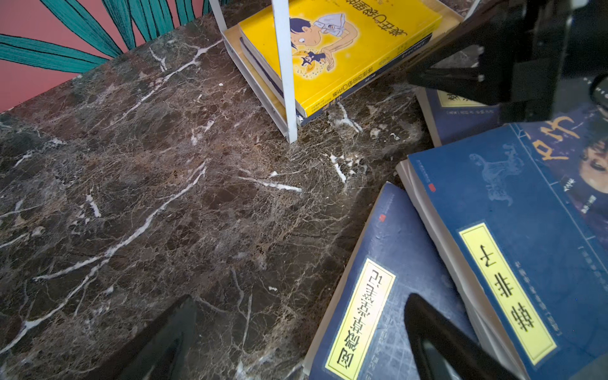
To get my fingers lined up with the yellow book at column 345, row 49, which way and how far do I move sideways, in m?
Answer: 0.061 m right
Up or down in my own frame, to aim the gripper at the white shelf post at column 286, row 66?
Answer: Up
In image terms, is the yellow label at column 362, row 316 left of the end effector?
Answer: Nope
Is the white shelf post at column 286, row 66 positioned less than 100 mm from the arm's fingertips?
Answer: Nope
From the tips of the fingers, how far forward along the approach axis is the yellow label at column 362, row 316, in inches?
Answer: 2.3 in
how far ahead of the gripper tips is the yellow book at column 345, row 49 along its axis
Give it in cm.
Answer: 23.0 cm
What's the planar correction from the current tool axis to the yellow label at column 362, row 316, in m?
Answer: 0.060 m right; 0.098 m down
